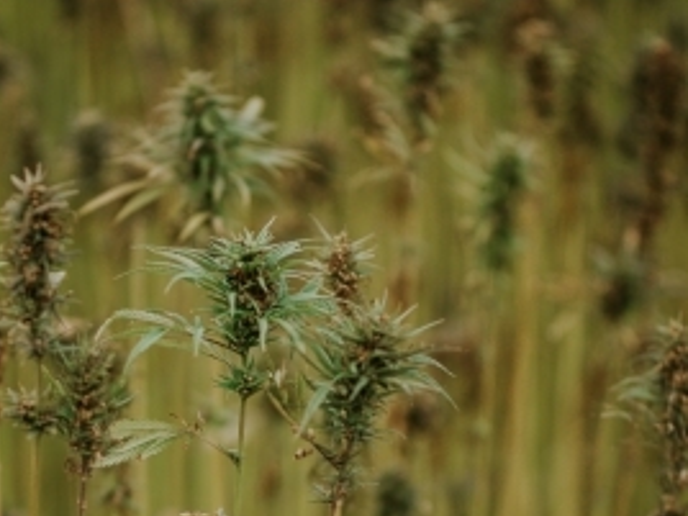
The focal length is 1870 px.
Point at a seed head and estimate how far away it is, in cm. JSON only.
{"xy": [37, 255], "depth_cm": 124.4}
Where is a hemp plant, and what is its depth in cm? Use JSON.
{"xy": [240, 347], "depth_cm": 118.5}
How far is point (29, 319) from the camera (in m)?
1.252
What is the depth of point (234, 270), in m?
1.173
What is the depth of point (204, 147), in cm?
146.7
